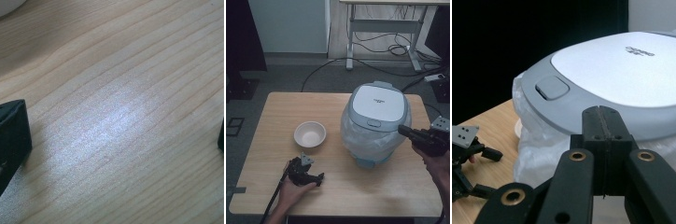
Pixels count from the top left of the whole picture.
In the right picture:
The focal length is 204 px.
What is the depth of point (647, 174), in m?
0.062
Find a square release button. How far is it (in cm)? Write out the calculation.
Pixel: (552, 87)
Opposite edges: (541, 95), (561, 81)
Size in pixels = √((561 − 541)² + (95 − 81)²) = 24 px
Actual size ≈ 2.1 cm
Depth = focal length × actual size ÷ size in pixels = 204 × 2.1 ÷ 24 = 17.9 cm
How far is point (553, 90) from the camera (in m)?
0.163
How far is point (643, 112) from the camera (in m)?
0.124
